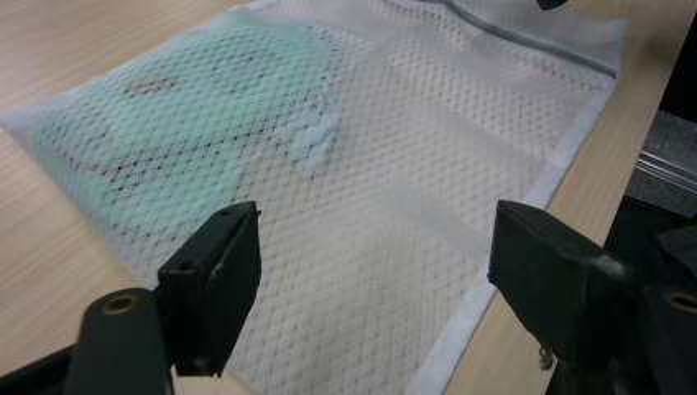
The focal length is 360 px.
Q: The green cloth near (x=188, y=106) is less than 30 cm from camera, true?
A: Yes
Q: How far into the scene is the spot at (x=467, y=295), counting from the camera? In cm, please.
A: About 17.3 cm
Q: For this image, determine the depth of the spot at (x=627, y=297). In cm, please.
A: About 6.4 cm
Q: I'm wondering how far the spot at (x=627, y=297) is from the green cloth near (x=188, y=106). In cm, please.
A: About 22.2 cm
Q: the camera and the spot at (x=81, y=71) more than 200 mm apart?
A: Yes
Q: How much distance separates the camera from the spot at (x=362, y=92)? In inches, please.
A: About 9.8 in
